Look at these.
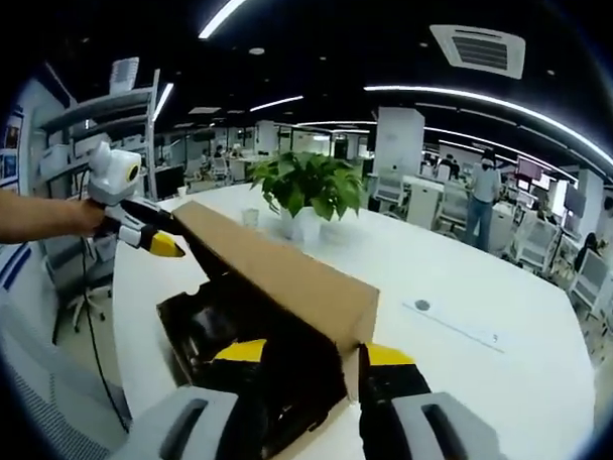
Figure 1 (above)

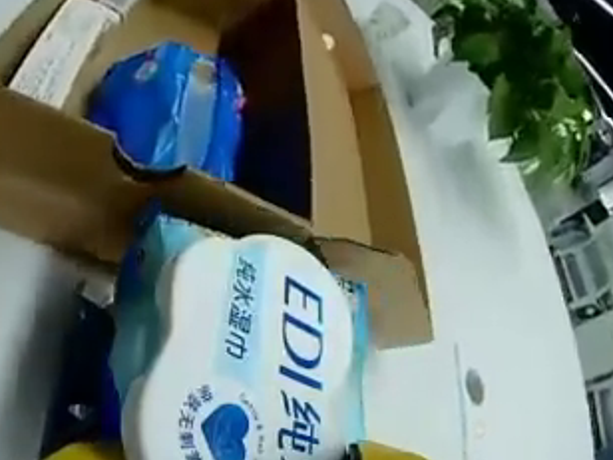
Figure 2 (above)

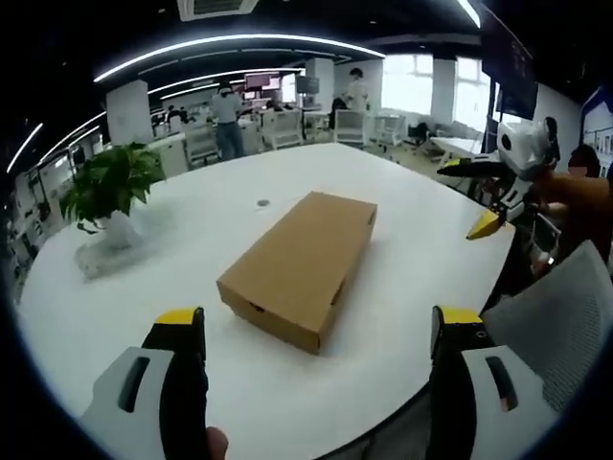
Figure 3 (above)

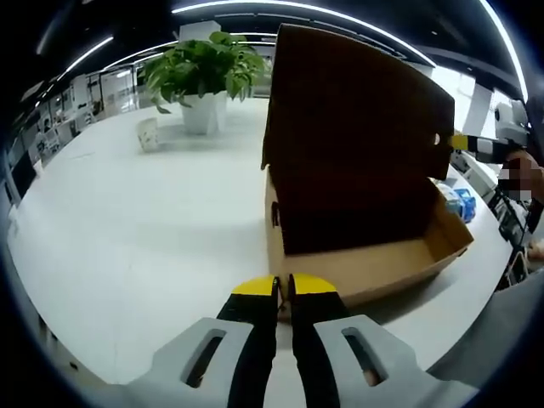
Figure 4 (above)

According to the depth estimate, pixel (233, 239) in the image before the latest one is 0.46 m from the camera.
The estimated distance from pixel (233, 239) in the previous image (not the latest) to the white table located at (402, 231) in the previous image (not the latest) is 0.42 m.
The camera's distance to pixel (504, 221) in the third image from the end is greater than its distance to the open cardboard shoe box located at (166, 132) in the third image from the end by 0.56 m.
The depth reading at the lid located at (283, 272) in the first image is 0.13 m.
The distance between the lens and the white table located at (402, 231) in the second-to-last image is 0.48 m.
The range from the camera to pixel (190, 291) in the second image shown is 0.10 m.
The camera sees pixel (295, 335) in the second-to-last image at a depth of 0.23 m.
